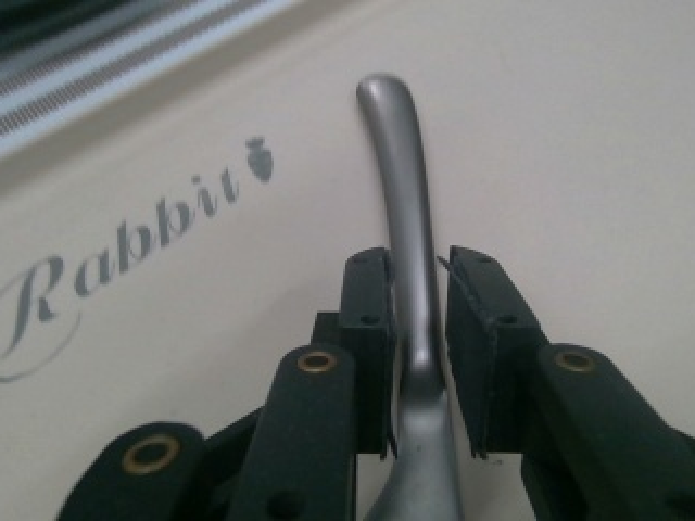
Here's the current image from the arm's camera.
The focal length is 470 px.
The distance from the camera to pixel (77, 335) comes out to 13cm.
Depth-wise, of pixel (235, 385) and pixel (339, 209), the nearer is pixel (235, 385).
Seen from the camera, pixel (22, 370) lies at a depth of 12cm.
From the lens, pixel (153, 333) is about 13cm away.
Relative to the camera, pixel (270, 315) sits at a depth of 13cm.
